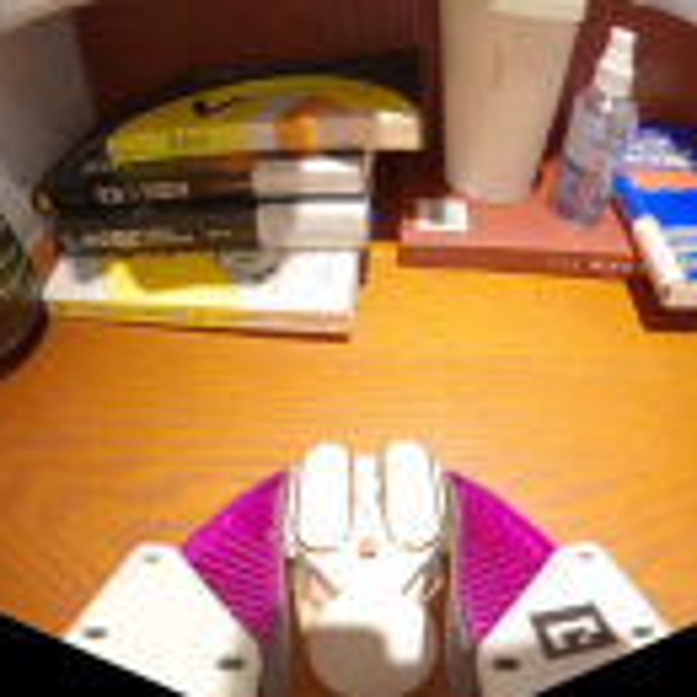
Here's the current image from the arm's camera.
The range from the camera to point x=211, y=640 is 7 cm.
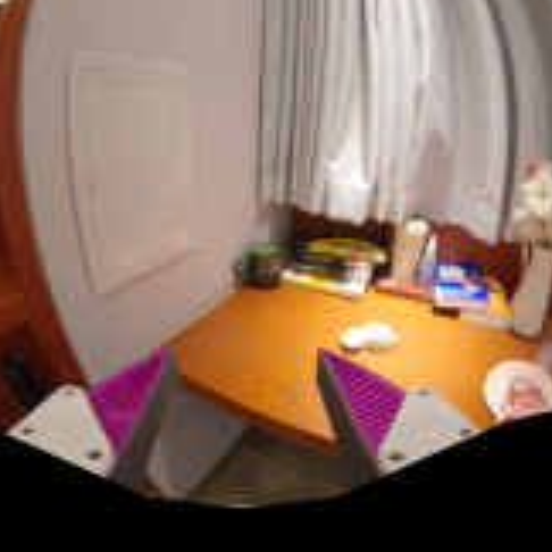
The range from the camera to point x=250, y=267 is 73 cm.
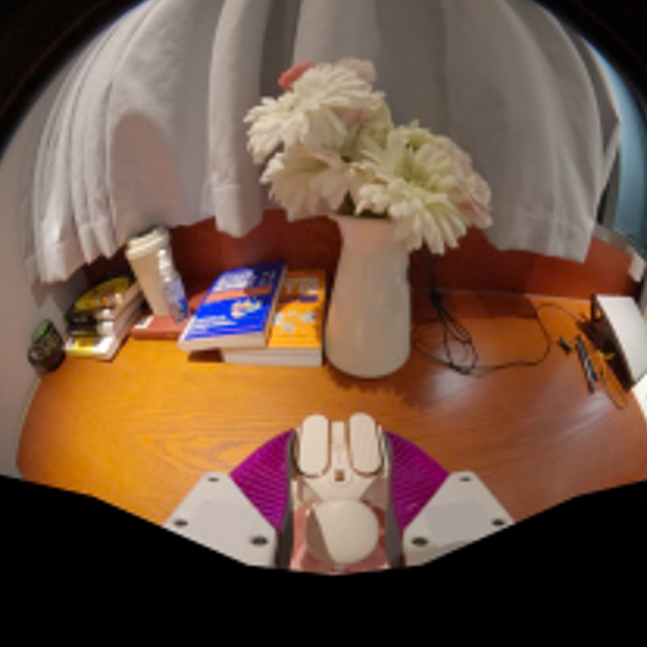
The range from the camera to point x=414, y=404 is 33 cm.
